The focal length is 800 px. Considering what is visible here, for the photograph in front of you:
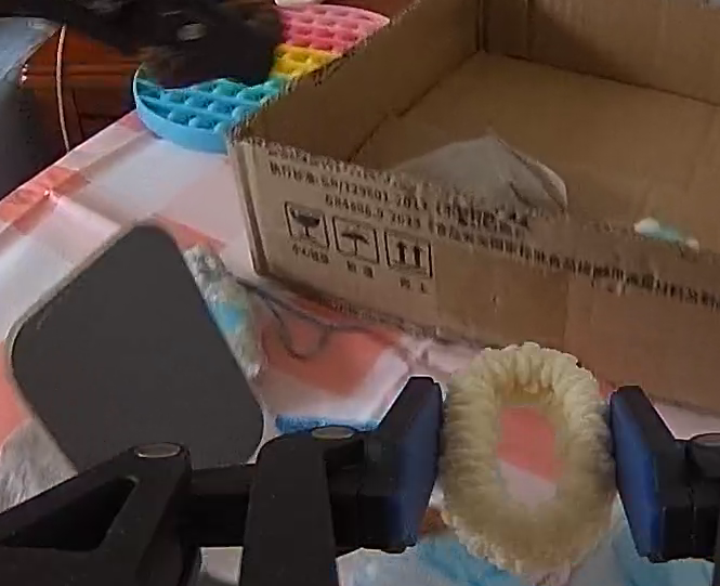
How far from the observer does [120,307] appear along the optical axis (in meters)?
0.199

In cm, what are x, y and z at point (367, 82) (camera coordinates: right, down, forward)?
(0.2, -11.0, 41.7)

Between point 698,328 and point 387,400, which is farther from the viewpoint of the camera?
point 387,400

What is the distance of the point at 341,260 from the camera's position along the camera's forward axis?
0.342 metres

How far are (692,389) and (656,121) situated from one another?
21.2cm

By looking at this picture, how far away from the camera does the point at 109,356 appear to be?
0.197m

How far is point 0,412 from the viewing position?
0.333 meters

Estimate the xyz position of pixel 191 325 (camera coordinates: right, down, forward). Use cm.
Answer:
(-4.7, 0.9, 22.0)

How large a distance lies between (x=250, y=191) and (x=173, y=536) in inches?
10.69

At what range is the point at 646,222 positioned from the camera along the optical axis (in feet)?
1.204

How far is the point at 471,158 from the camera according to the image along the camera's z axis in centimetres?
36.5

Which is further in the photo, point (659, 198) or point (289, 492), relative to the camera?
point (659, 198)

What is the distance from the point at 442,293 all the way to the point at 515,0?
0.251 meters

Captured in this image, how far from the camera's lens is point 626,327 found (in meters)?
0.285

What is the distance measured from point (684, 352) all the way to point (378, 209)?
12.8 centimetres

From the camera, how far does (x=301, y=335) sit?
0.353 meters

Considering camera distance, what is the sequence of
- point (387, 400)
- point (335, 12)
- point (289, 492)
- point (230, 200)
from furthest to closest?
point (335, 12) → point (230, 200) → point (387, 400) → point (289, 492)

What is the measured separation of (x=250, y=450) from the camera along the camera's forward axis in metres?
0.239

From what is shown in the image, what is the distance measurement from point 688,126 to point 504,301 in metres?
0.210

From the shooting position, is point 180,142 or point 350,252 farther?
point 180,142

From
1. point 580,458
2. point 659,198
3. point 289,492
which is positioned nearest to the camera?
point 289,492

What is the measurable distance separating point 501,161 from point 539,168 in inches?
0.84

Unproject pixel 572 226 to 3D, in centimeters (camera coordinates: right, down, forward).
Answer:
(7.2, -2.2, 26.9)
